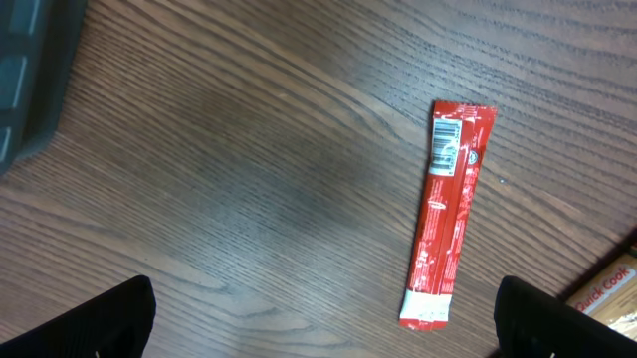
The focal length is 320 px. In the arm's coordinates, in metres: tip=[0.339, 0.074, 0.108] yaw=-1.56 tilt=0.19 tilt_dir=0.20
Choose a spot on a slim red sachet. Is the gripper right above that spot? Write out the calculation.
Slim red sachet: pixel (463, 120)
Where the gripper would land: (325, 183)
Error right in the image ≈ 0.080 m
Error up in the image ≈ 0.041 m
Image right, in the arm's axes = (cos(yaw), sin(yaw)) = (cos(-1.56), sin(-1.56)) = (0.011, -1.000)
Image up, in the arm's axes = (-sin(yaw), cos(yaw)) = (1.000, 0.011)
Move = error right × image right + error up × image up = 0.080 × (0.011, -1.000) + 0.041 × (1.000, 0.011) = (0.042, -0.080) m
Goal = tip + move = (0.339, 0.074) + (0.042, -0.080) = (0.381, -0.006) m
Length of the move = √(0.042² + (-0.080)²) = 0.090 m
Lined up (within 0.02 m)? 0.090 ≥ 0.02, so no
